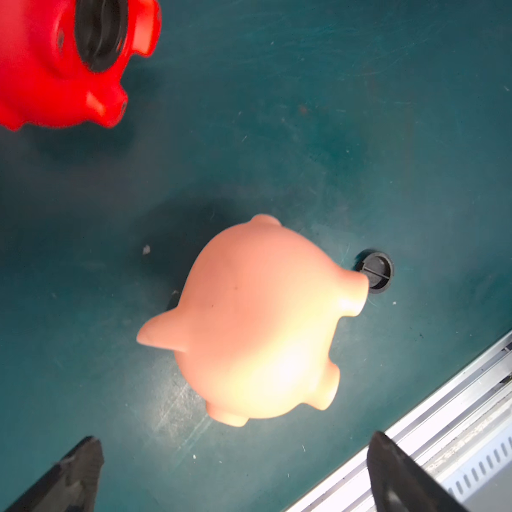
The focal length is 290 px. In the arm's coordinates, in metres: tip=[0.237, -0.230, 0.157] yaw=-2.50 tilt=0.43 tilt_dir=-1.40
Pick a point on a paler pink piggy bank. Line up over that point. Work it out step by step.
Paler pink piggy bank: pixel (249, 327)
Going straight down, the gripper lands at: (212, 360)
Offset right in the image ≈ 0.018 m
Offset up in the image ≈ 0.016 m
Image right, in the arm's axes = (cos(yaw), sin(yaw)) = (cos(-2.50), sin(-2.50)) = (-0.801, -0.598)
Image up, in the arm's axes = (-sin(yaw), cos(yaw)) = (0.598, -0.801)
Move = offset right × image right + offset up × image up = 0.018 × (-0.801, -0.598) + 0.016 × (0.598, -0.801) = (-0.005, -0.024) m
Goal = tip + move = (0.237, -0.230) + (-0.005, -0.024) = (0.232, -0.254) m
Distance to move = √((-0.005)² + (-0.024)²) = 0.025 m
Lined up to begin with (within 0.02 m)? 0.025 ≥ 0.02, so no
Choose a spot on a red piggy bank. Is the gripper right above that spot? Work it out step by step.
Red piggy bank: pixel (30, 61)
Going straight down, the gripper lands at: (212, 360)
Offset right in the image ≈ -0.079 m
Offset up in the image ≈ 0.131 m
Image right, in the arm's axes = (cos(yaw), sin(yaw)) = (cos(-2.50), sin(-2.50)) = (-0.801, -0.598)
Image up, in the arm's axes = (-sin(yaw), cos(yaw)) = (0.598, -0.801)
Move = offset right × image right + offset up × image up = -0.079 × (-0.801, -0.598) + 0.131 × (0.598, -0.801) = (0.142, -0.058) m
Goal = tip + move = (0.237, -0.230) + (0.142, -0.058) = (0.379, -0.288) m
Distance to move = √(0.142² + (-0.058)²) = 0.153 m
Lined up (within 0.02 m)? 0.153 ≥ 0.02, so no
